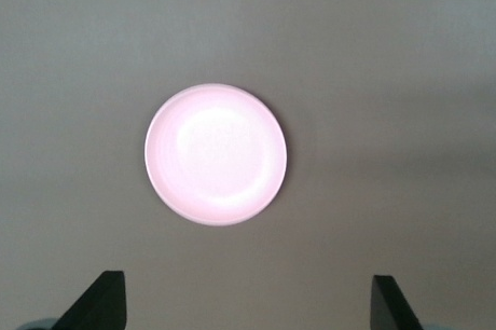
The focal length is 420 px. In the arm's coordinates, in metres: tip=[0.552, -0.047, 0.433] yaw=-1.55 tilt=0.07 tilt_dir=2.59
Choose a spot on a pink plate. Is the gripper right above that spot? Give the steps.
Pink plate: pixel (216, 154)
Going straight down, the gripper lands at: (279, 141)
Error right in the picture ≈ -0.091 m
Error up in the picture ≈ -0.020 m
Picture right, in the arm's axes = (cos(yaw), sin(yaw)) = (cos(-1.55), sin(-1.55)) = (0.021, -1.000)
Picture up, in the arm's axes = (-sin(yaw), cos(yaw)) = (1.000, 0.021)
Move = error right × picture right + error up × picture up = -0.091 × (0.021, -1.000) + (-0.020) × (1.000, 0.021) = (-0.022, 0.091) m
New position = tip + move = (0.552, -0.047) + (-0.022, 0.091) = (0.530, 0.044) m
Length of the move = √((-0.022)² + 0.091²) = 0.094 m
Lined up (within 0.02 m)? 0.094 ≥ 0.02, so no
